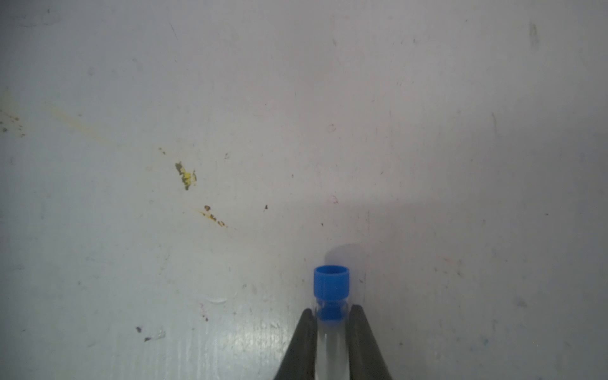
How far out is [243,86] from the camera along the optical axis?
10.8 centimetres

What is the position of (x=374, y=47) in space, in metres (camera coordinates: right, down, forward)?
(0.027, -0.068, 0.101)

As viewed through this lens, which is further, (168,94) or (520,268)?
(168,94)

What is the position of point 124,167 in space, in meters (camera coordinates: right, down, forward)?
(-0.104, -0.015, 0.113)

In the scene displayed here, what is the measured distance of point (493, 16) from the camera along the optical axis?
0.313 feet

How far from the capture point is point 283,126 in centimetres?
10.4

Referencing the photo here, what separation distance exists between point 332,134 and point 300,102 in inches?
0.87

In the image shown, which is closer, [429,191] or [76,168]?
[429,191]

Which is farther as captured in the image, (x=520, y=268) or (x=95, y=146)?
(x=95, y=146)

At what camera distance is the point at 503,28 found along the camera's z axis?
0.095 metres

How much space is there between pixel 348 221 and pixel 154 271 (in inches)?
3.94

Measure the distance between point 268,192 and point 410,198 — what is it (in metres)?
0.065

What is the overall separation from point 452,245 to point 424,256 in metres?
0.012

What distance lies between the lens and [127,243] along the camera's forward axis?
0.360 ft

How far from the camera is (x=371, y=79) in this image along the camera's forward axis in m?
0.100

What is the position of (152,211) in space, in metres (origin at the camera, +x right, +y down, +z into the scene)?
(-0.086, 0.006, 0.109)

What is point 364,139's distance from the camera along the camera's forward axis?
9.9 centimetres

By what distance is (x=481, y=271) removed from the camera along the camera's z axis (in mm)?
89

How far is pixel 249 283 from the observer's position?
0.100 m

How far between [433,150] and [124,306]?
6.53 inches
